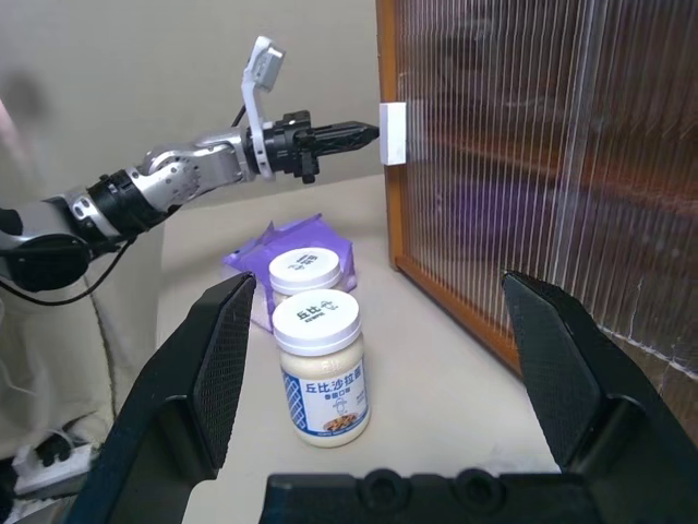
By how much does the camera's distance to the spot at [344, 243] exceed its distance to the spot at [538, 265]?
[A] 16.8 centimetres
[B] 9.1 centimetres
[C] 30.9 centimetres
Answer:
A
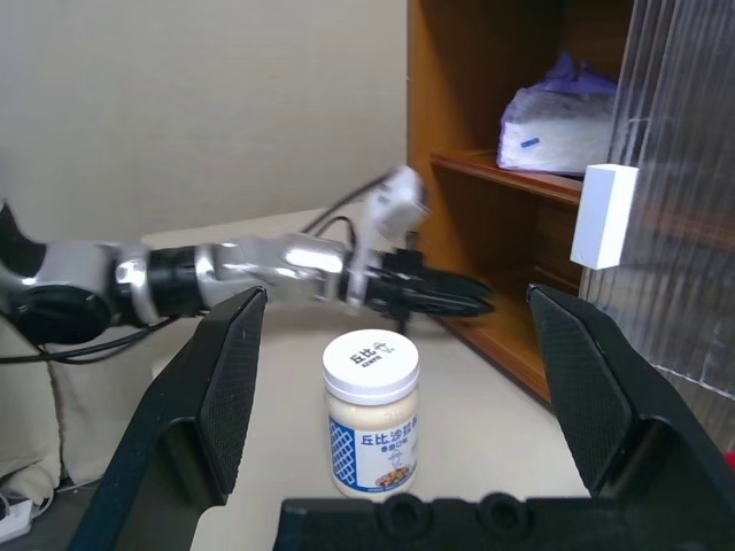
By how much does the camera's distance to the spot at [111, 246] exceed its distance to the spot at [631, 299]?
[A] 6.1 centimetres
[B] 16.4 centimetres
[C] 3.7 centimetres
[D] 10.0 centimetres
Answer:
D
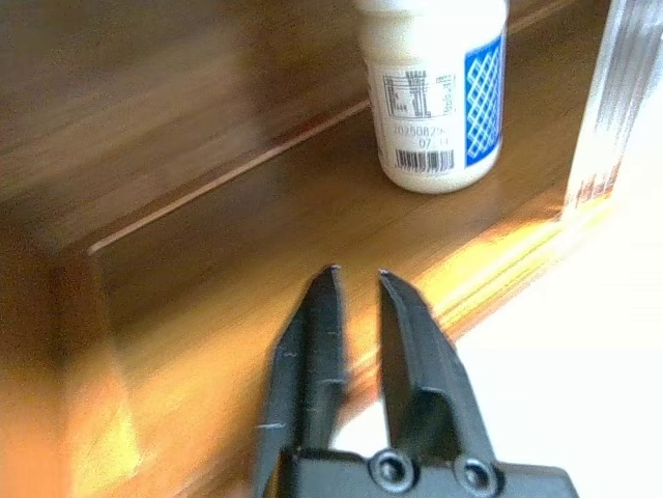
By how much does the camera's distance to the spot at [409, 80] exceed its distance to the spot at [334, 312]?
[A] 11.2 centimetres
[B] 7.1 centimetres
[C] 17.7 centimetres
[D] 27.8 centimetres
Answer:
B
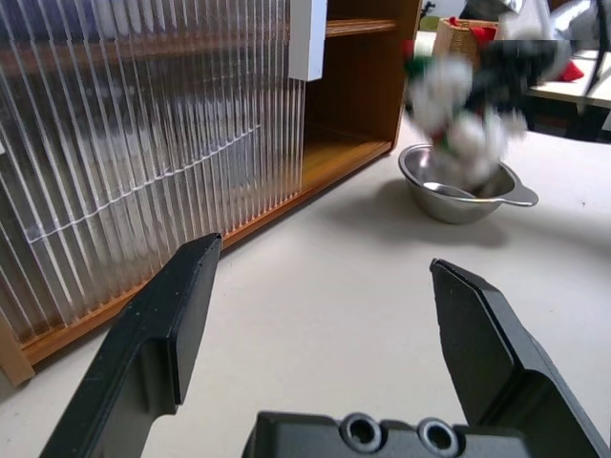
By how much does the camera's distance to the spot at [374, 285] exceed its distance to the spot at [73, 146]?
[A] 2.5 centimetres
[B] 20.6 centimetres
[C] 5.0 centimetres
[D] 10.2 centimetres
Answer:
D
